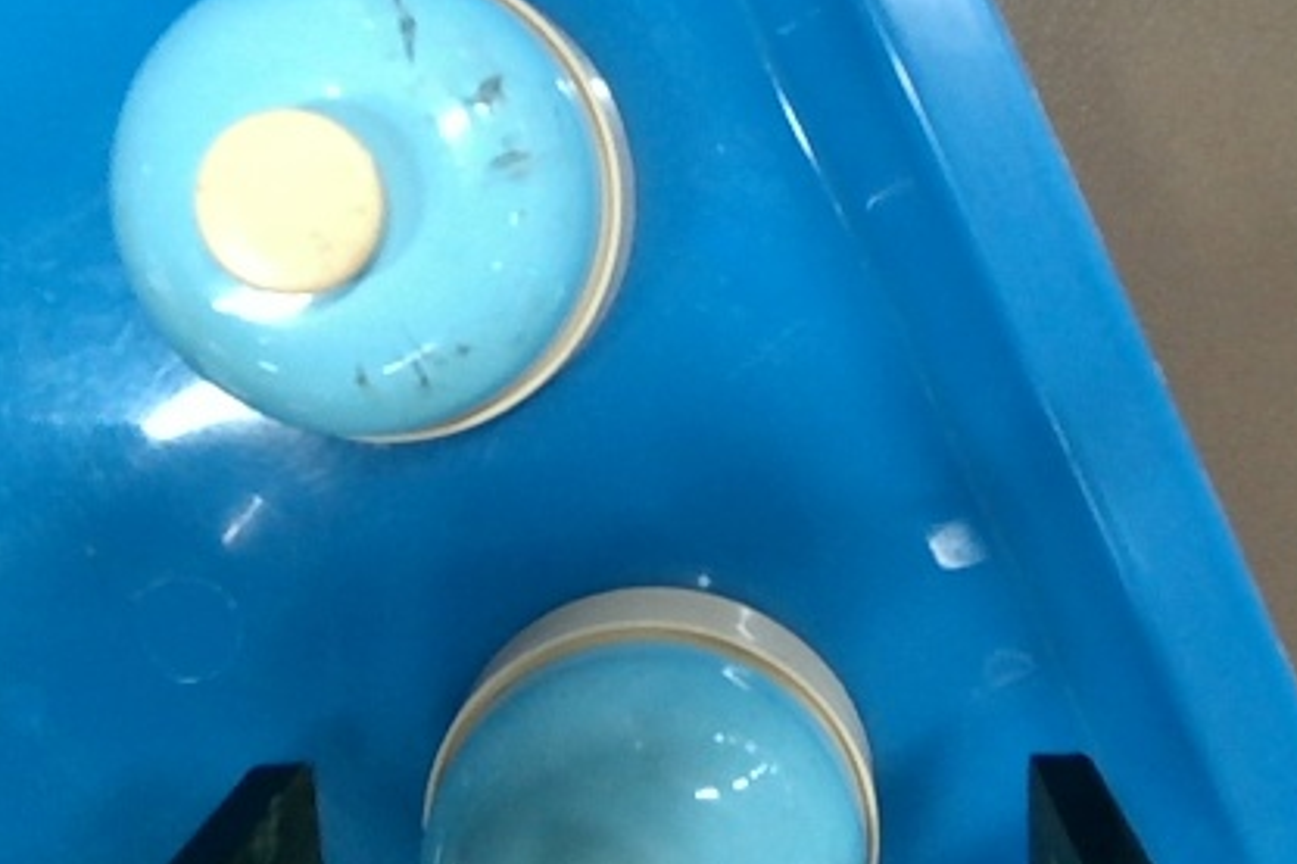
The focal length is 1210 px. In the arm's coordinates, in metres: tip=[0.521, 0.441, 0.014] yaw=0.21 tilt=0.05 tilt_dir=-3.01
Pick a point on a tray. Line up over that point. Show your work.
Tray: pixel (63, 587)
Going straight down, the gripper lands at: (673, 781)
Offset right in the image ~ -0.090 m
Offset up in the image ~ 0.023 m
Image right, in the arm's axes = (cos(yaw), sin(yaw)) = (cos(0.21), sin(0.21)) = (0.978, 0.208)
Image up, in the arm's axes = (-sin(yaw), cos(yaw)) = (-0.208, 0.978)
Move = offset right * image right + offset up * image up = -0.090 * (0.978, 0.208) + 0.023 * (-0.208, 0.978) = (-0.093, 0.004) m
Target = tip + move = (0.521, 0.441) + (-0.093, 0.004) = (0.428, 0.445) m
Length of the move = sqrt((-0.093)**2 + 0.004**2) = 0.093 m
Already lined up (within 0.02 m)? 0.093 >= 0.02, so no
